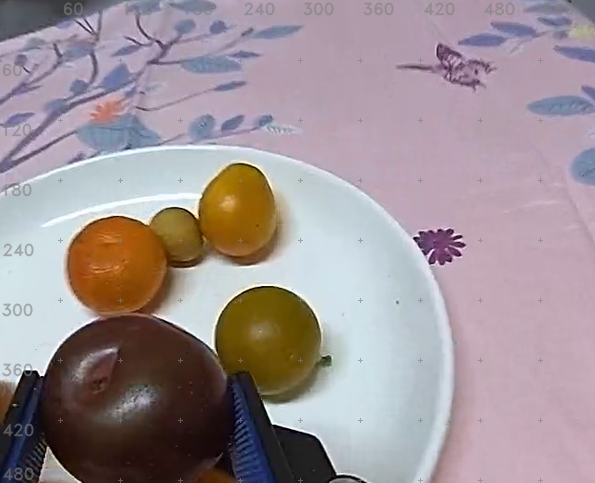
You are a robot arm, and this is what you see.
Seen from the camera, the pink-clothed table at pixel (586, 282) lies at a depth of 23 cm.
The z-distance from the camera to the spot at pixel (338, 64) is 41 cm.
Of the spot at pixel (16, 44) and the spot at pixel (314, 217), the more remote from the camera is the spot at pixel (16, 44).
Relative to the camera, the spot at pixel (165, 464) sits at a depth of 10 cm.
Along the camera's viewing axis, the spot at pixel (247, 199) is 24 cm out.
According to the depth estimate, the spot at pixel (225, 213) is 24 cm from the camera.
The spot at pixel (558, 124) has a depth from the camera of 32 cm.
